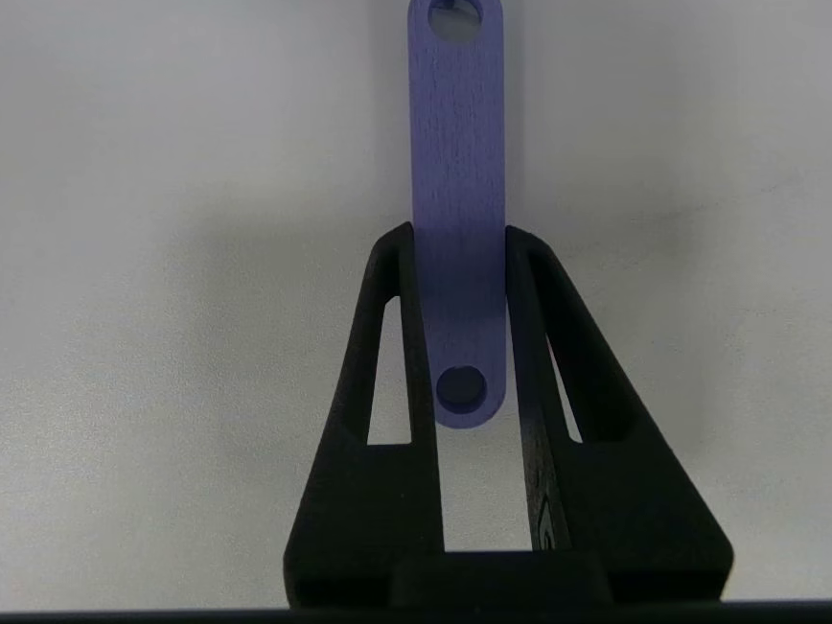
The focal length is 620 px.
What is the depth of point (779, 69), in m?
0.120
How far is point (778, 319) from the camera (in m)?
0.126
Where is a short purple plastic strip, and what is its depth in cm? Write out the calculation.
Location: (455, 66)
Edge pixels: (412, 199), (504, 197)
Size in the image = √((504 − 412)² + (199 − 197)²) = 92 px
True size ≈ 1.6 cm
Distance from the camera = focal length × true size / size in the image = 620 × 1.6 / 92 = 10.8 cm
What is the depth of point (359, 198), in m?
0.124
